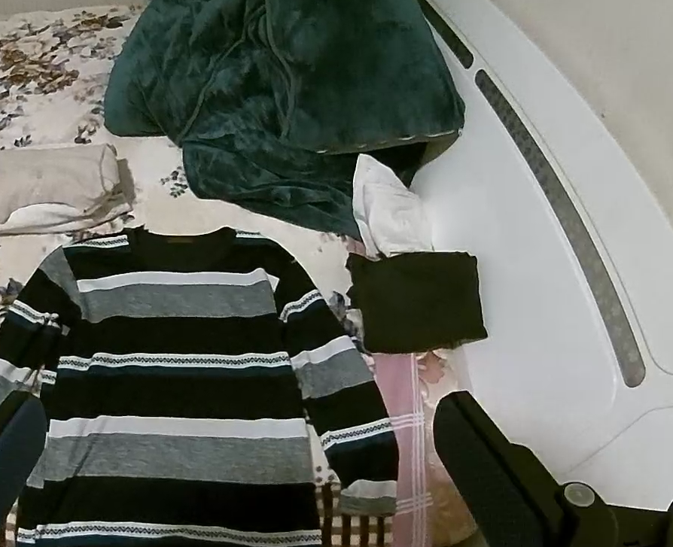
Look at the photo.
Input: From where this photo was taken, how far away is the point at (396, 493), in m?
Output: The depth of the point at (396, 493) is 0.682 m.
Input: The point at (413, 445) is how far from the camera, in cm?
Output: The point at (413, 445) is at a depth of 74.1 cm.
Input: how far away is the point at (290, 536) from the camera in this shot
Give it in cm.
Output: The camera is separated from the point at (290, 536) by 60.8 cm.
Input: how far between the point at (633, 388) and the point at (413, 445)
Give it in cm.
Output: The point at (633, 388) and the point at (413, 445) sit about 37.2 cm from each other.
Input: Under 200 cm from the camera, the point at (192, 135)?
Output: Yes.
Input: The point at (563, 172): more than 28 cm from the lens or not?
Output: Yes.
